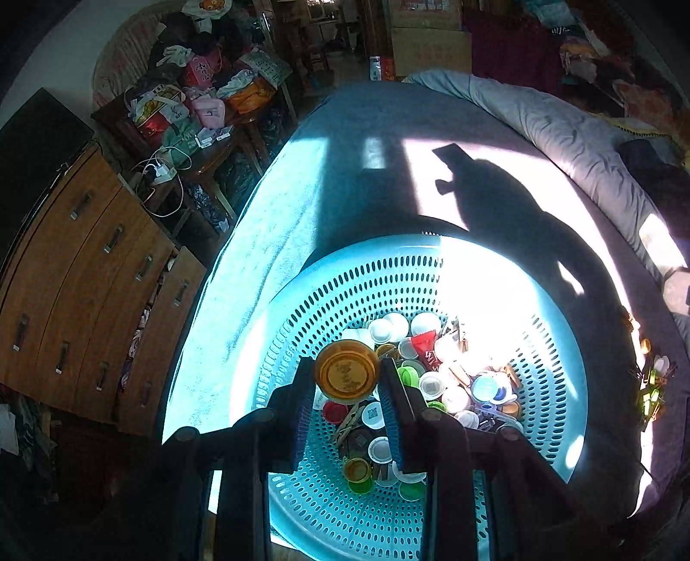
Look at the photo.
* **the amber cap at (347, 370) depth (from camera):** 0.109 m
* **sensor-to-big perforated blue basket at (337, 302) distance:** 0.305 m
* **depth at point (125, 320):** 0.726 m
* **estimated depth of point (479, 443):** 0.063 m
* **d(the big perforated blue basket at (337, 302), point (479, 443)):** 0.250 m
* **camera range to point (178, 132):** 0.861 m
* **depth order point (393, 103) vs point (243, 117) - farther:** point (243, 117)
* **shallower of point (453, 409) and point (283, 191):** point (453, 409)
